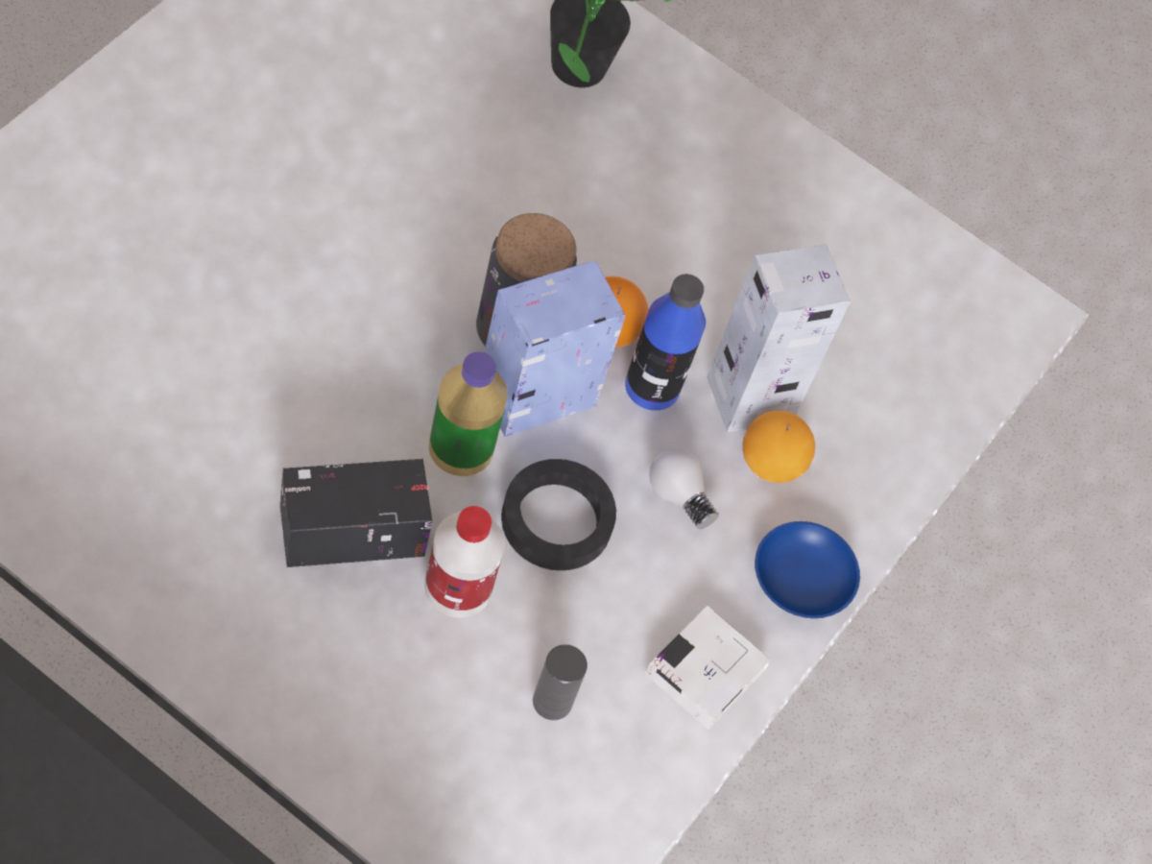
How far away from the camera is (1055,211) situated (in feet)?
11.480

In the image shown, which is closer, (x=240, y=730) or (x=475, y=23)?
(x=240, y=730)

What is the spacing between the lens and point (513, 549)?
79.85 inches

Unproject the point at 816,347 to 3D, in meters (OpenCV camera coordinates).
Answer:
(0.224, -0.079, 2.024)

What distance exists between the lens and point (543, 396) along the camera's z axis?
205.0 cm

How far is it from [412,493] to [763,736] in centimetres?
113.7

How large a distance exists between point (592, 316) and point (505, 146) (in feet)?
1.177

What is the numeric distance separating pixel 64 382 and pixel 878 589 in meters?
1.424

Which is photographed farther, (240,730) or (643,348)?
(643,348)

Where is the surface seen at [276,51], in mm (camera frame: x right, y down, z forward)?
(-315, -400, 2277)

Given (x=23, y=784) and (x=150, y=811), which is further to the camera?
(x=23, y=784)

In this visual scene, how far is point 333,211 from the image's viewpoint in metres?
2.187

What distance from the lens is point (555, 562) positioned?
2.009 m

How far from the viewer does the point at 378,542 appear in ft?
6.458

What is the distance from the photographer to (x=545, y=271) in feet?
6.595

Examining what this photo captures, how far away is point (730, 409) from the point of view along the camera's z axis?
210.8 cm

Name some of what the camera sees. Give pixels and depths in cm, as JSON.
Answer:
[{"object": "box", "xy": [708, 666], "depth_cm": 197.0}]

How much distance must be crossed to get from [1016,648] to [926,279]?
98.4cm
